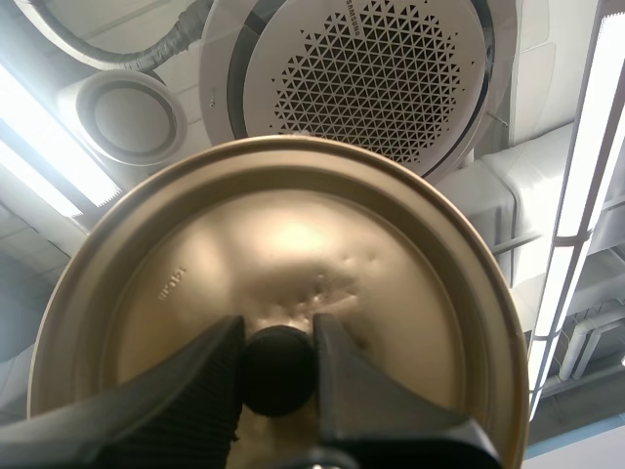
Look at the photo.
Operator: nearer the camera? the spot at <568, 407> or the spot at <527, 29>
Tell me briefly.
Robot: That's the spot at <527, 29>.
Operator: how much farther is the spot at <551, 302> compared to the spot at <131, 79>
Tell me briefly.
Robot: About 1.02 m.
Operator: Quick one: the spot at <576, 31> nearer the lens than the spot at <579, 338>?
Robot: Yes
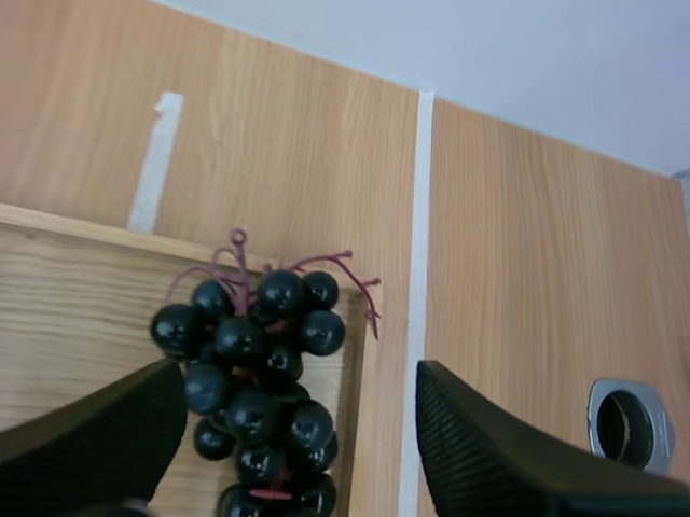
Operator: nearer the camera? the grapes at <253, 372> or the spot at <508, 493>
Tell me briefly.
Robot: That's the spot at <508, 493>.
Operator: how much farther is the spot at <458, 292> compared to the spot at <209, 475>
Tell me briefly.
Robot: About 0.08 m.
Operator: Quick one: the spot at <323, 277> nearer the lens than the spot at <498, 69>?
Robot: Yes
